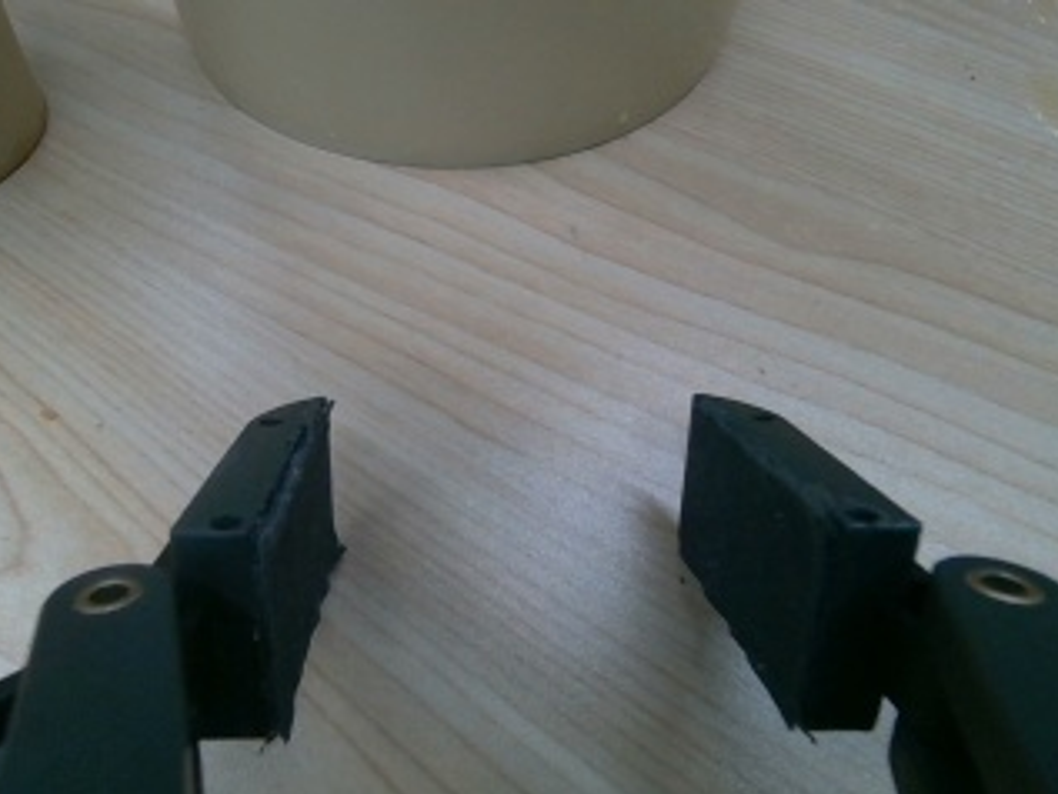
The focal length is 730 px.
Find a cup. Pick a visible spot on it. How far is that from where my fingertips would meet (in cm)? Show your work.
Where the fingertips would meet: at (506, 442), depth ≈ 11.2 cm
Cup: at (405, 81), depth ≈ 13.5 cm
Ahead = object depth - fingertip depth = 13.5 - 11.2 = 2.3 cm
Right of the fingertips ≈ -1.7 cm
Down from the fingertips ≈ -6.6 cm
Distance = sqrt(ahead^2 + right^2 + down^2) = sqrt(2.3^2 + (-1.7)^2 + (-6.6)^2) = 7.2 cm
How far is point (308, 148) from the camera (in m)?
0.153
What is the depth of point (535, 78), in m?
0.136
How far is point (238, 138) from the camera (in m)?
0.155
